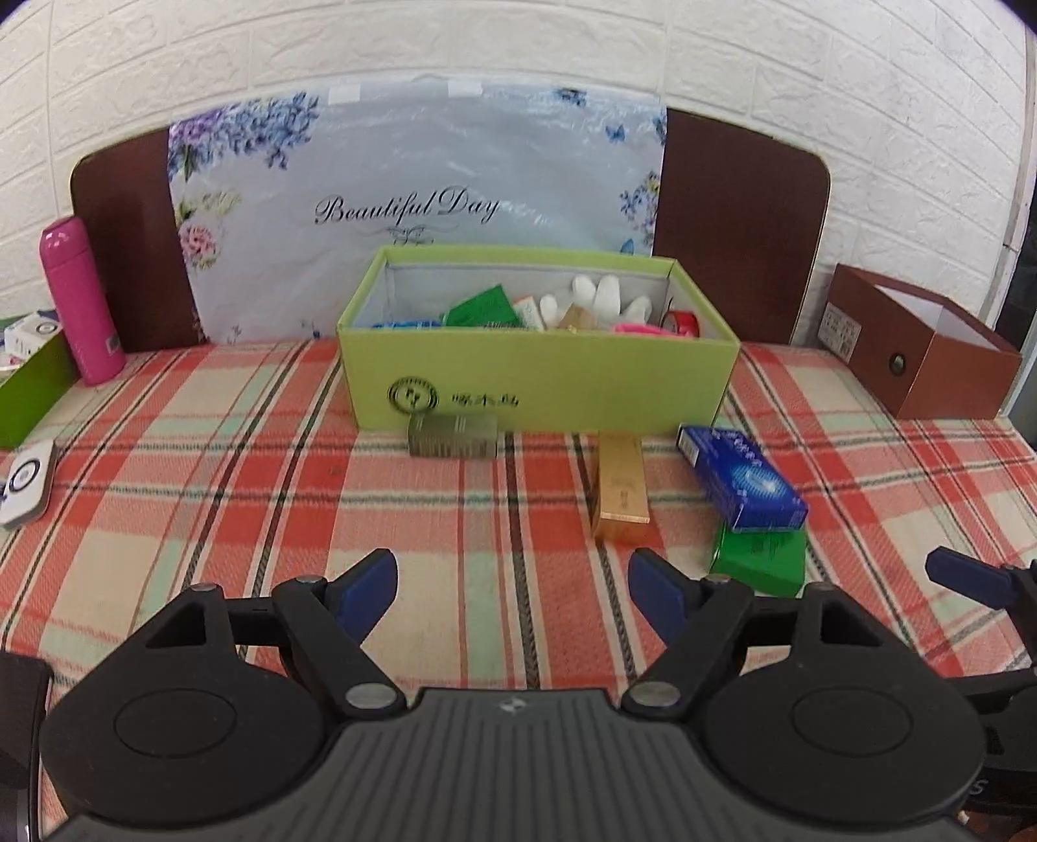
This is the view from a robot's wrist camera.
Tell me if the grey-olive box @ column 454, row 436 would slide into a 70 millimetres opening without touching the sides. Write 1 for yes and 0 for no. 1
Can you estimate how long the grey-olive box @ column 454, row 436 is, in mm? 60 millimetres.
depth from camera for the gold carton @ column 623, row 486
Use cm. 28.7 centimetres.
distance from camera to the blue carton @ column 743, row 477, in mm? 284 millimetres.
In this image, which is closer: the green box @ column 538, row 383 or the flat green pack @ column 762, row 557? The flat green pack.
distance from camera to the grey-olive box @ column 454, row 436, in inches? 12.5 inches.
